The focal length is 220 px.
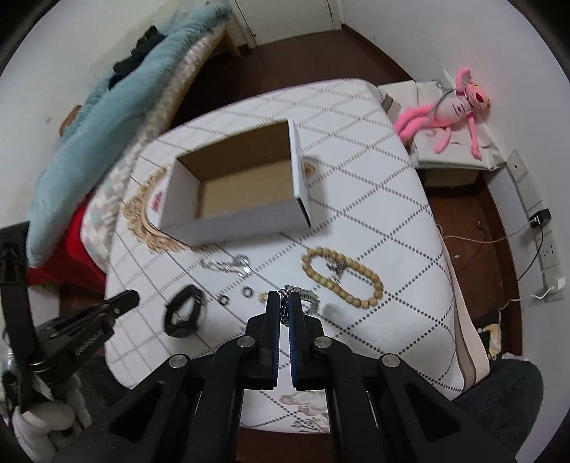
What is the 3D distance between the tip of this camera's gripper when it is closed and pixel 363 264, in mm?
133

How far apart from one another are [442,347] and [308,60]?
5.587 feet

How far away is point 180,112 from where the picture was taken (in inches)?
51.47

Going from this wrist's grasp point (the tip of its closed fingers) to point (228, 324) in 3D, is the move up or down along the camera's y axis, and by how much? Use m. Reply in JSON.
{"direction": "down", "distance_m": 0.064}

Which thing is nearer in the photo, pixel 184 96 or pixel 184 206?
pixel 184 206

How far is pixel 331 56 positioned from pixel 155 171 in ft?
4.943

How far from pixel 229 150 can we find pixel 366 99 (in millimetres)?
258

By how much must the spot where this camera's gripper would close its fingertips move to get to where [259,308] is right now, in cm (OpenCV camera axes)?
(-2.9, 4.1, 11.6)

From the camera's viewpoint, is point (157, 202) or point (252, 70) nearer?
point (157, 202)

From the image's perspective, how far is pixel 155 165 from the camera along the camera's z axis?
40.8 centimetres

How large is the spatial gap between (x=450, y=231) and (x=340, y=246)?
611mm

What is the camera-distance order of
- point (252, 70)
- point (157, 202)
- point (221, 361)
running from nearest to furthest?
point (221, 361)
point (157, 202)
point (252, 70)

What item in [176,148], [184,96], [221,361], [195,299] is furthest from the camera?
[184,96]

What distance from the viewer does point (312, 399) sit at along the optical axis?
19.3 cm

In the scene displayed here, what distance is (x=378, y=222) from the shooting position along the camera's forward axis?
0.239 metres

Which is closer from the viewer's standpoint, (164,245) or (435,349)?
(435,349)

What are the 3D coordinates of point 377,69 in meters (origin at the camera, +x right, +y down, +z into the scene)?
(0.588, -1.072, 0.958)

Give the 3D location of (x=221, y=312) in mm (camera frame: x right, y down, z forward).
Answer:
(-77, 87, 256)

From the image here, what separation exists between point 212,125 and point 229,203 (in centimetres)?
21.9

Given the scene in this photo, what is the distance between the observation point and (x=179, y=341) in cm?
25.8

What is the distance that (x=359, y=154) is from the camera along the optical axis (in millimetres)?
276

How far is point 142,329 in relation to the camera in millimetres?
281

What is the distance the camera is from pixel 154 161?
41.6 centimetres

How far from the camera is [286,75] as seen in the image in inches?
44.28

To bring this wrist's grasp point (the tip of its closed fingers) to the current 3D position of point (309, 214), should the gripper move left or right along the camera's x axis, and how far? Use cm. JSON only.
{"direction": "right", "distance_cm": 2.8}

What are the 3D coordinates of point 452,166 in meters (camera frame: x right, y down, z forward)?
(0.498, -0.222, 0.478)

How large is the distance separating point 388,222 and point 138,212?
1.442 feet
